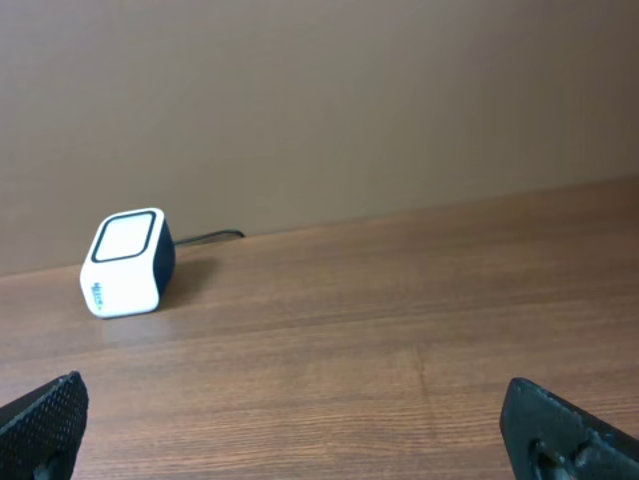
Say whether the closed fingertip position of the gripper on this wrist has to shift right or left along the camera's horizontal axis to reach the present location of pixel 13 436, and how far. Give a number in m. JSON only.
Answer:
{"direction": "left", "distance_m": 0.045}

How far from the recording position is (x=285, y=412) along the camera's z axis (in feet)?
1.09

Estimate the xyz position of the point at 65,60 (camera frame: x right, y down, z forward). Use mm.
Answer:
(-321, -227, 524)

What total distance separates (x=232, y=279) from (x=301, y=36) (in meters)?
0.31

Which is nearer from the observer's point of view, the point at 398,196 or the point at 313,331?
the point at 313,331

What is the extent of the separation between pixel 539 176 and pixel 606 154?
8.9 cm

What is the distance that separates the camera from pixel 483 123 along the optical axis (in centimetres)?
58.3

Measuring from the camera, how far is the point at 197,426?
0.33 meters

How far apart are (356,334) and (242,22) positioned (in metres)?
0.39

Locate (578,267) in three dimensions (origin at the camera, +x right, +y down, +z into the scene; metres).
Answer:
(0.261, 0.028, 0.450)

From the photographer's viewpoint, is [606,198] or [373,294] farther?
[606,198]

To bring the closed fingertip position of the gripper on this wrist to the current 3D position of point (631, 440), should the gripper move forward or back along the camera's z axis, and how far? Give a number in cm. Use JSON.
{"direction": "back", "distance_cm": 2.6}

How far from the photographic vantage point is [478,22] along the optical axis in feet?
1.73

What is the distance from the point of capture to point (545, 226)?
1.762 feet

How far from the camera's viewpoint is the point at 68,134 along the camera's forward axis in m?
0.57

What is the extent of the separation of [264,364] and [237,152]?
0.31 meters

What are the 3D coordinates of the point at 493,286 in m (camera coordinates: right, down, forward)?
(0.173, 0.046, 0.443)

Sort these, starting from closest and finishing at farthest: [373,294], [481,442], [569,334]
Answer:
[481,442], [569,334], [373,294]

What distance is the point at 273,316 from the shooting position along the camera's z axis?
1.479ft

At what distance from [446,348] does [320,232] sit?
0.29 m

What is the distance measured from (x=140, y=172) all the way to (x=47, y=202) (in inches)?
6.02

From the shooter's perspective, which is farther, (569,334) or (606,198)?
(606,198)

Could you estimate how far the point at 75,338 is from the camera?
18.54 inches

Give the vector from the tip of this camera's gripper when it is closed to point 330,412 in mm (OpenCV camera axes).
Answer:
(14, 96, 233)

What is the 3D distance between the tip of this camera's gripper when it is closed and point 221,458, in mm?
249

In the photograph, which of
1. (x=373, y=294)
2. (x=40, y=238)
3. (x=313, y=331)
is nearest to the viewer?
(x=313, y=331)

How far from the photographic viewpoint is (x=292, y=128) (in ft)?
1.89
